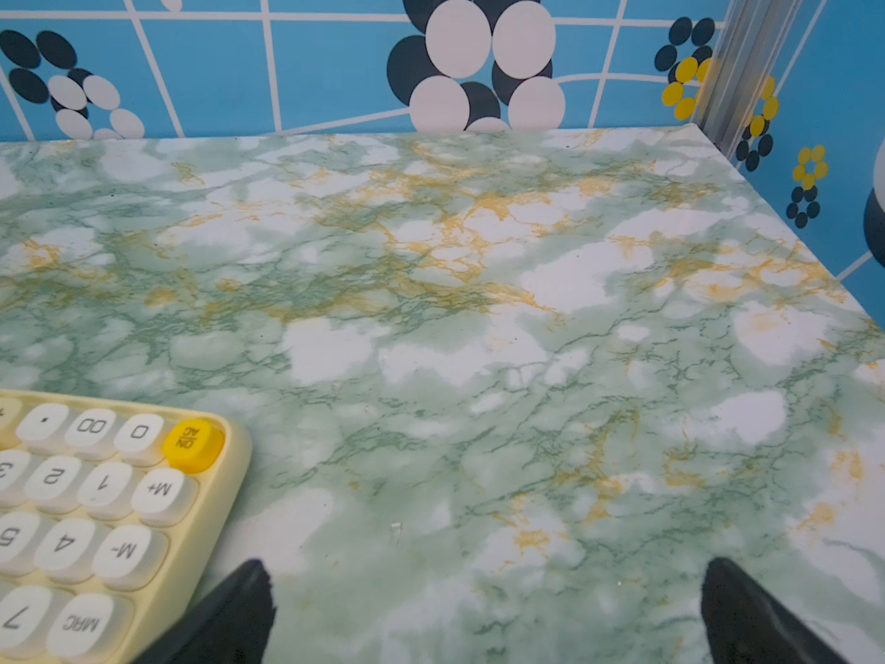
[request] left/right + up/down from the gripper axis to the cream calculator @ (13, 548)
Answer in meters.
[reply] left 0.142 m / down 0.032 m
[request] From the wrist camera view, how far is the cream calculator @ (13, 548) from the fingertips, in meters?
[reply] 0.150 m
